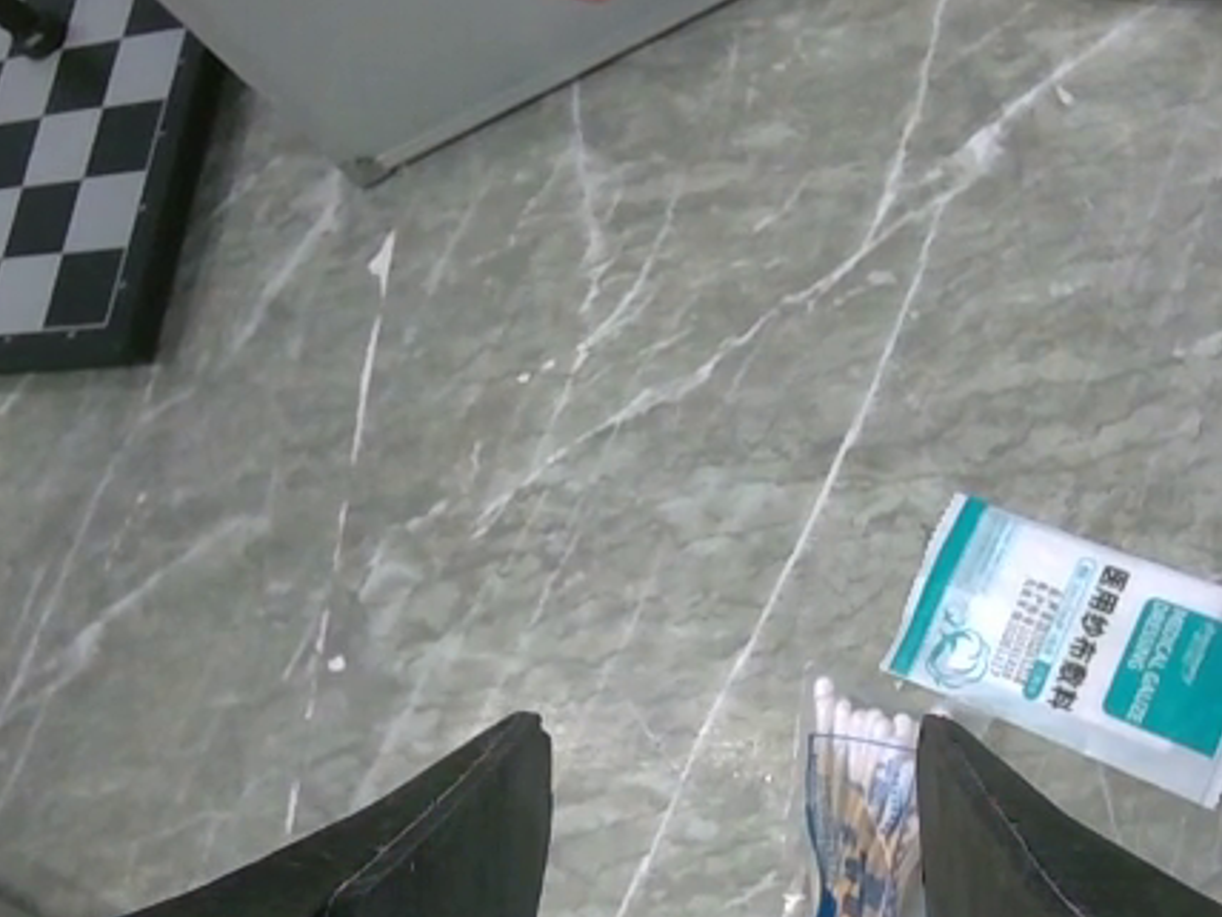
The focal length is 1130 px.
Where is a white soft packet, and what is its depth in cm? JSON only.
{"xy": [1120, 655], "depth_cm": 31.2}
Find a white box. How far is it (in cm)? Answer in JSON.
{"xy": [389, 38], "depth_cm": 39.1}
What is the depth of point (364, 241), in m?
0.446
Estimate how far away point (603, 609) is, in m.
0.369
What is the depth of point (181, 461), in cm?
44.5
